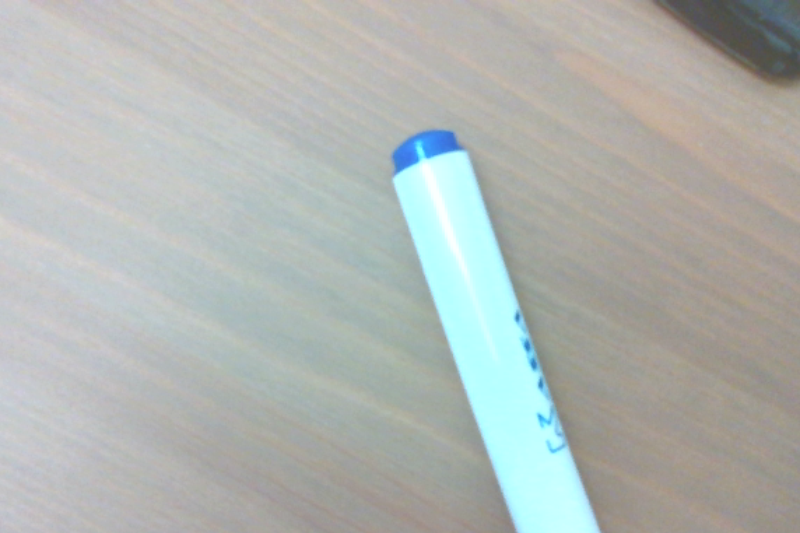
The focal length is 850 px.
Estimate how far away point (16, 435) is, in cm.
16.9
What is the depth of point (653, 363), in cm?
17.8
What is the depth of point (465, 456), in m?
0.178
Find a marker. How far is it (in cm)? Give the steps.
Pixel: (506, 379)
Endpoints: (478, 422), (551, 396)
Size in pixels = √((551 − 478)² + (422 − 396)²) = 77 px
Real size ≈ 1.6 cm
Distance = focal length × real size / size in pixels = 850 × 1.6 / 77 = 17.7 cm
